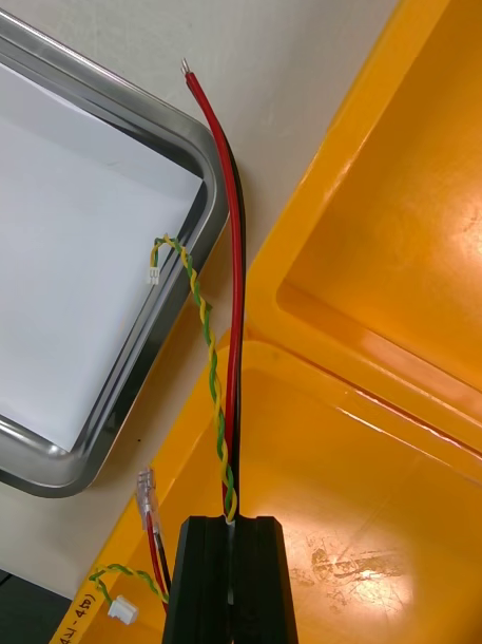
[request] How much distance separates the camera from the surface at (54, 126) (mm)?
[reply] About 236 mm.
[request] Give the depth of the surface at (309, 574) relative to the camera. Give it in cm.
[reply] The camera is 32.0 cm from the surface at (309, 574).
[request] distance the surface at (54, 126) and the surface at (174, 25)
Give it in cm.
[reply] Close to 8.6 cm.
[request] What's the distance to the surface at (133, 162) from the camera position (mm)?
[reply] 240 mm, roughly.
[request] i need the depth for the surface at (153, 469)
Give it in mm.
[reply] It's 226 mm away.
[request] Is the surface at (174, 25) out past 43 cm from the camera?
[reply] no
